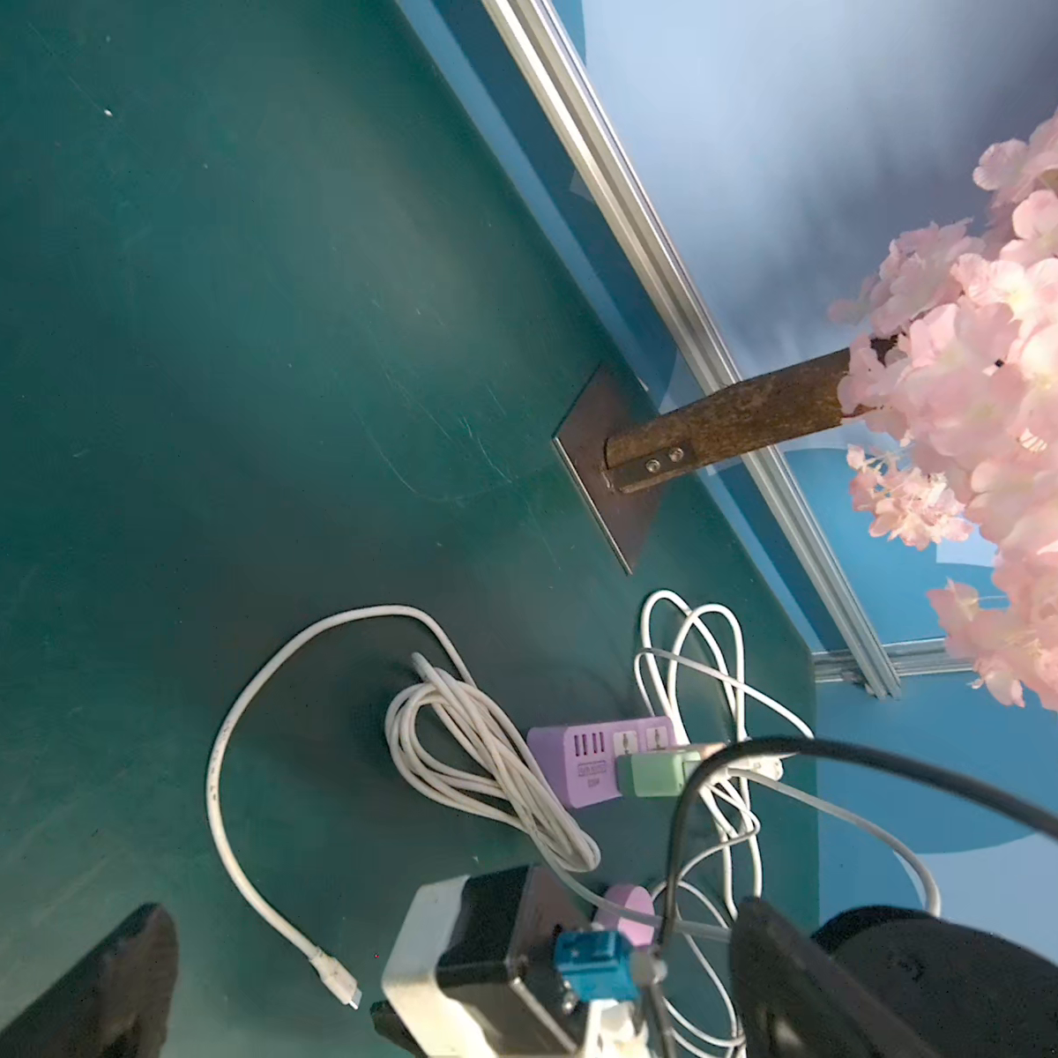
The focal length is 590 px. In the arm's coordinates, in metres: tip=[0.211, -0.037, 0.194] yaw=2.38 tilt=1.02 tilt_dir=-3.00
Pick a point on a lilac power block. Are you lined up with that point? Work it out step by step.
Lilac power block: at (578, 751)
Going straight down, the gripper lands at: (106, 822)
Gap right in the image ≈ 0.264 m
Gap up in the image ≈ 0.022 m
Image right, in the arm's axes = (cos(yaw), sin(yaw)) = (cos(2.38), sin(2.38)) = (-0.724, 0.690)
Image up, in the arm's axes = (-sin(yaw), cos(yaw)) = (-0.690, -0.724)
Move = gap right · image right + gap up · image up = 0.264 · (-0.724, 0.690) + 0.022 · (-0.690, -0.724) = (-0.206, 0.166) m
New position = tip + move = (0.211, -0.037) + (-0.206, 0.166) = (0.005, 0.129) m
Distance to move = √((-0.206)² + 0.166²) = 0.265 m
Lined up (within 0.02 m)? 0.265 ≥ 0.02, so no
